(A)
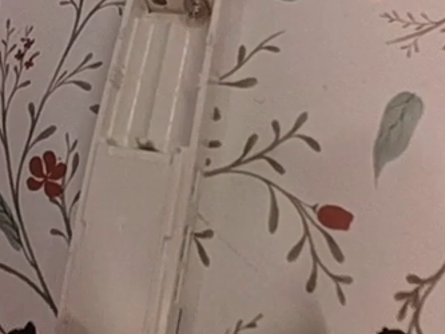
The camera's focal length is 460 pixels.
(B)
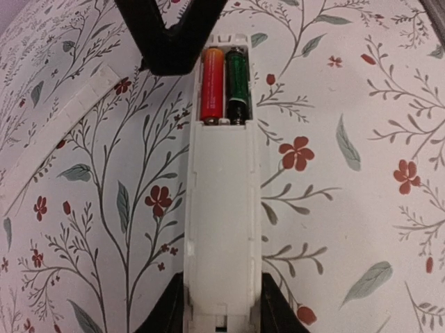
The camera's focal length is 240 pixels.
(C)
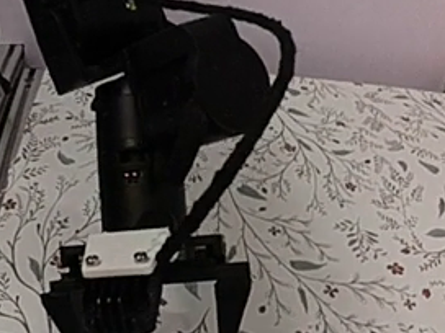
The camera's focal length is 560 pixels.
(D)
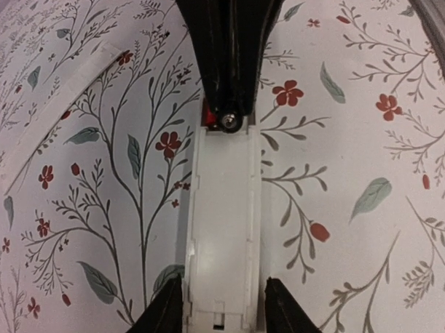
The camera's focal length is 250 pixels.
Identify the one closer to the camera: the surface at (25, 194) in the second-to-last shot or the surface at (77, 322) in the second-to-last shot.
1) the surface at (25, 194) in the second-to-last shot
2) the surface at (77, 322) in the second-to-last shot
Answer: 2
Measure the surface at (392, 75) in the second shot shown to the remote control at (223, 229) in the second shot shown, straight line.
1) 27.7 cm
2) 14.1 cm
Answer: 2
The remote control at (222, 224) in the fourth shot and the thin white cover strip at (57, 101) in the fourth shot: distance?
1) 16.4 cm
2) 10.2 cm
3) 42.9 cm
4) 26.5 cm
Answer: 1
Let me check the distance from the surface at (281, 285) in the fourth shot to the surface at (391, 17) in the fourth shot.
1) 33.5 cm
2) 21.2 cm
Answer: 2
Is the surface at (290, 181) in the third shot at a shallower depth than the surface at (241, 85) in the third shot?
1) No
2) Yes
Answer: 1
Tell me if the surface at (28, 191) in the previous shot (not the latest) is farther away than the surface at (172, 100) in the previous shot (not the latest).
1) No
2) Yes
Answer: 2
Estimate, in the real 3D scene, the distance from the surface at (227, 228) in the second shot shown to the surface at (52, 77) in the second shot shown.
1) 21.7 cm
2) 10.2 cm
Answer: 1
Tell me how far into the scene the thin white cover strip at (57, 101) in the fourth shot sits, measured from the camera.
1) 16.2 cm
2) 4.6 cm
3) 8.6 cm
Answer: 1
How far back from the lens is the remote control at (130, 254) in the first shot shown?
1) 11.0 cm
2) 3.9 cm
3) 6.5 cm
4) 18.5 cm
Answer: 1
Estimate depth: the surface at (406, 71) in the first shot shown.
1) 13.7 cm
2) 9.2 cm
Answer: 1
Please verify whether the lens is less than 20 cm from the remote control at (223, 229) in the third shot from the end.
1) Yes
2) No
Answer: 1
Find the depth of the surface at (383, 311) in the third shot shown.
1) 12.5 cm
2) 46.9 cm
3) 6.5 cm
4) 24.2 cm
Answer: 2
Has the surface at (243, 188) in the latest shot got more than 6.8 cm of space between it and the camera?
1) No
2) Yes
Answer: 2
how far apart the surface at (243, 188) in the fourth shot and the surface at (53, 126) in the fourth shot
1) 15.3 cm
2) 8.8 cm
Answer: 1
